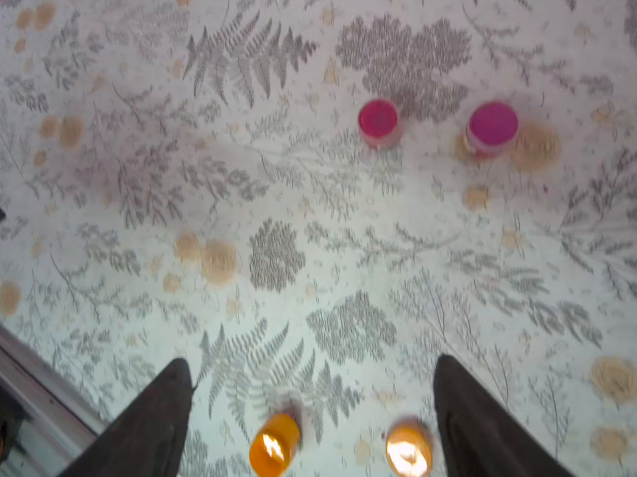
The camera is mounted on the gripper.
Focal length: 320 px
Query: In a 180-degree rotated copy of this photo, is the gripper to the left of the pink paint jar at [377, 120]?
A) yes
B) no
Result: B
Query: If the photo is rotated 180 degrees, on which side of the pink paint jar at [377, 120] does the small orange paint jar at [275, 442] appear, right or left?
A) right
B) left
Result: A
